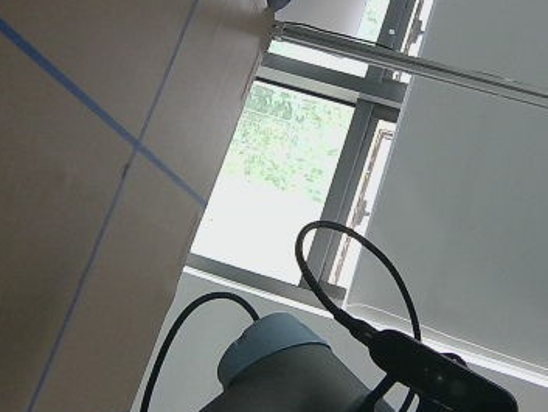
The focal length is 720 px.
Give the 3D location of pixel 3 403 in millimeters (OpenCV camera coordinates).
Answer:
(-318, 232, 902)

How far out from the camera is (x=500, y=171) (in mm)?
2540

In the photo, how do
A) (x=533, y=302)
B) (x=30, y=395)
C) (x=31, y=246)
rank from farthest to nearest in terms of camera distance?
1. (x=533, y=302)
2. (x=30, y=395)
3. (x=31, y=246)

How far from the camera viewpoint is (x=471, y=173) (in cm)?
255.9

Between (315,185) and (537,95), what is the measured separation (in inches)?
63.16

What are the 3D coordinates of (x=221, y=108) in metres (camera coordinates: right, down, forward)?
(-0.095, -0.177, 1.302)

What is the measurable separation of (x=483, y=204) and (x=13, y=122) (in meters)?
2.066

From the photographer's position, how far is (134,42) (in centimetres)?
91.8

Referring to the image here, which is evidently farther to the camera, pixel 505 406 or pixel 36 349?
pixel 36 349

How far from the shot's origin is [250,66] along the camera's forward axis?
1394 mm

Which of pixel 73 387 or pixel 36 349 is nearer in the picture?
pixel 36 349

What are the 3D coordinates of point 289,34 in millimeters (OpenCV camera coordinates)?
(31, -341, 1424)

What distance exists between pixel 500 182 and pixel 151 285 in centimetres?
165.3

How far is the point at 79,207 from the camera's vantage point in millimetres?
923

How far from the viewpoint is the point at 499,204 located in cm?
252.6

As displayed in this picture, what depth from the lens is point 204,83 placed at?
3.901ft

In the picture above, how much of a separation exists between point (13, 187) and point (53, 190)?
0.077 metres

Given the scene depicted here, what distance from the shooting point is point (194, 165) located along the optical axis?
127.4cm

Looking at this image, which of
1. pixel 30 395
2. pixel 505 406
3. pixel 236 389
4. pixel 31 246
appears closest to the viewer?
pixel 505 406

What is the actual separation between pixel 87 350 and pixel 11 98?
1.571ft

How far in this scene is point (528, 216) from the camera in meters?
2.501

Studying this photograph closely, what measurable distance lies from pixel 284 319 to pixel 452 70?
0.920 m

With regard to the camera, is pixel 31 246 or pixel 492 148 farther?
pixel 492 148
